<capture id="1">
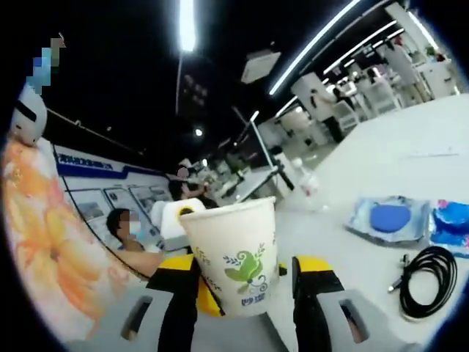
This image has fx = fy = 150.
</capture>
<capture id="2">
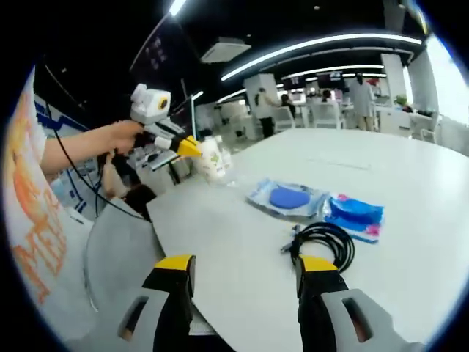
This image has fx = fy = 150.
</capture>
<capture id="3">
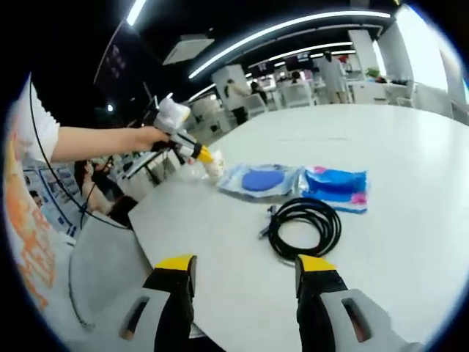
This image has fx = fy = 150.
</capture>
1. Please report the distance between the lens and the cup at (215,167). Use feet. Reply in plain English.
From the lens, the cup at (215,167) is about 1.4ft away.
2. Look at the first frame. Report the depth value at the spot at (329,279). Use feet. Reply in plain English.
The picture puts the spot at (329,279) at a depth of 0.2ft.
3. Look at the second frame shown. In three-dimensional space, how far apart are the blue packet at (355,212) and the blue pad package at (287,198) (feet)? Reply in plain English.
As the crow flies, the blue packet at (355,212) to the blue pad package at (287,198) is 0.6ft.
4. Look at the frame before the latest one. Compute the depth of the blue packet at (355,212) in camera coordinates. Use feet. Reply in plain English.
The camera sees the blue packet at (355,212) at a depth of 0.8ft.
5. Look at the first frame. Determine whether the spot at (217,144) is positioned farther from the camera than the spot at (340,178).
Yes.
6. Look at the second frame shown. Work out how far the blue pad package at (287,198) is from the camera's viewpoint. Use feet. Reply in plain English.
The blue pad package at (287,198) lies at roughly 1.2ft from the camera.
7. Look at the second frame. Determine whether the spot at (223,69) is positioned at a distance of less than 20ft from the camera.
Yes.
